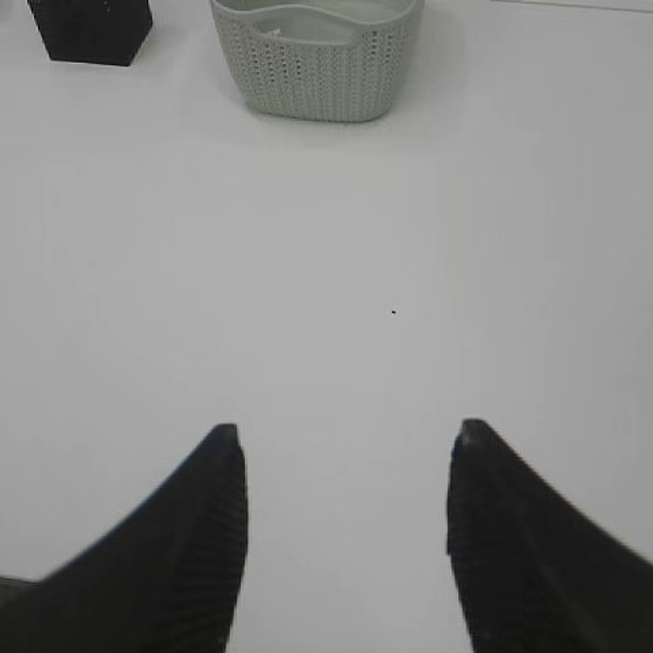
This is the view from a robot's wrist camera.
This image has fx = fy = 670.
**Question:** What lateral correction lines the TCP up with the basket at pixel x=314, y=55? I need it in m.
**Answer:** left: 0.013

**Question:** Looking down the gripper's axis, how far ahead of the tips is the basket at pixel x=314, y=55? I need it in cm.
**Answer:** 39.7

